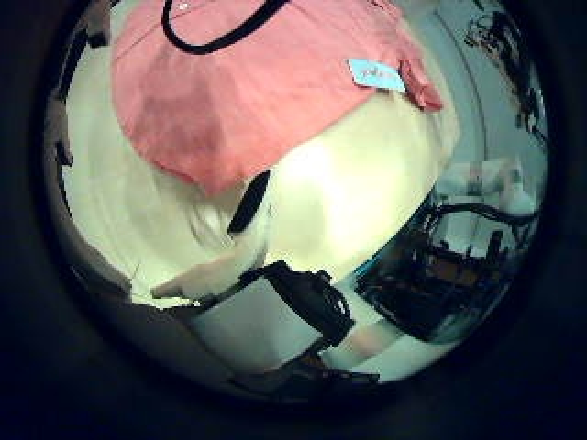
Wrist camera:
the spot at pixel (378, 153) z-depth: 15.8 cm
estimated depth of the spot at pixel (408, 79): 17.1 cm
depth at the spot at pixel (353, 145): 14.5 cm
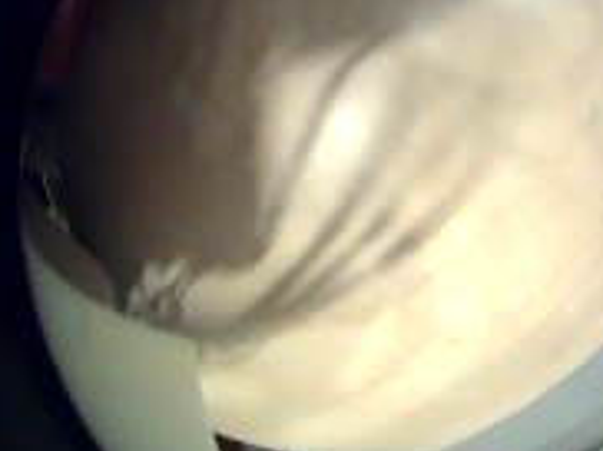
the spot at pixel (578, 4) z-depth: 2.0 cm
estimated depth of the spot at pixel (283, 353): 10.7 cm
depth at the spot at pixel (528, 399): 18.3 cm
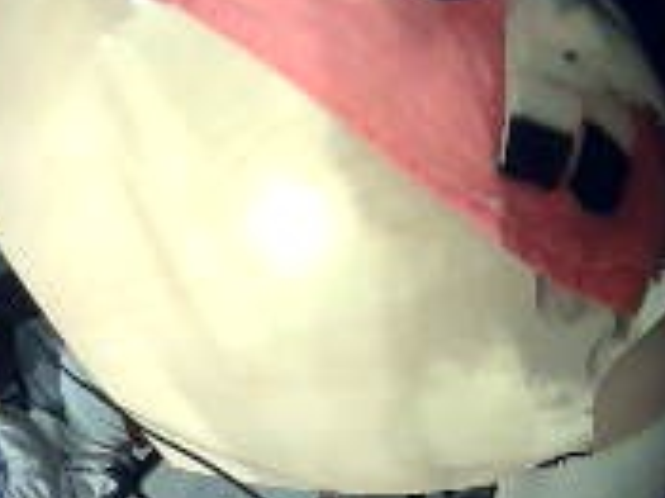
the spot at pixel (9, 461) z-depth: 28.2 cm
estimated depth of the spot at pixel (153, 306): 13.4 cm
depth at the spot at pixel (294, 393): 14.7 cm
